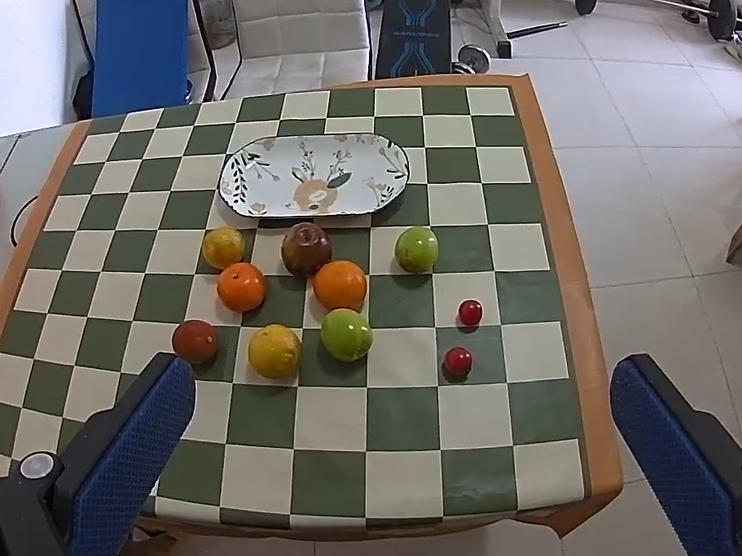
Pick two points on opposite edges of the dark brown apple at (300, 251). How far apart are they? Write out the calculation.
Real span ≈ 6.5 cm
Edge pixels: (285, 265), (324, 231)
Apparent span = √((324 - 285)² + (265 - 231)²) = 52 px
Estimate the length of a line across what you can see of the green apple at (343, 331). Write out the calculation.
Real span ≈ 6.2 cm
Edge pixels: (330, 311), (360, 357)
Apparent span = √((360 - 330)² + (357 - 311)²) = 55 px
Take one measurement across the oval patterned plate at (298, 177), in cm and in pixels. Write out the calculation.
Real span ≈ 28.3 cm
Edge pixels: (219, 179), (408, 171)
Apparent span = √((408 - 219)² + (179 - 171)²) = 189 px
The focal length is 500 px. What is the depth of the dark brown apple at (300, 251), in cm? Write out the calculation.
Depth = focal length × real span / apparent span = 500 × 6.5 / 52 = 62.5 cm
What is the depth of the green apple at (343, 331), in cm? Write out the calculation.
Depth = focal length × real span / apparent span = 500 × 6.2 / 55 = 56.4 cm
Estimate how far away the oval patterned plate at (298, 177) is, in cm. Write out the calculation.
Depth = focal length × real span / apparent span = 500 × 28.3 / 189 = 74.9 cm
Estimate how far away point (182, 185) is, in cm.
74.5
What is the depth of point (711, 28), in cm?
240.7
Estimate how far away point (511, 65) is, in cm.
214.4
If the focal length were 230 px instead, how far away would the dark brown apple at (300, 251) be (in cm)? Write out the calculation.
Depth = focal length × real span / apparent span = 230 × 6.5 / 52 = 28.8 cm
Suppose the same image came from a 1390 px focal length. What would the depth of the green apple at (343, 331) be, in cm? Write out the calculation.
Depth = focal length × real span / apparent span = 1390 × 6.2 / 55 = 156.7 cm
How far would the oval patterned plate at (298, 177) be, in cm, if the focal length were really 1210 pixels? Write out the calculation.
Depth = focal length × real span / apparent span = 1210 × 28.3 / 189 = 181.2 cm
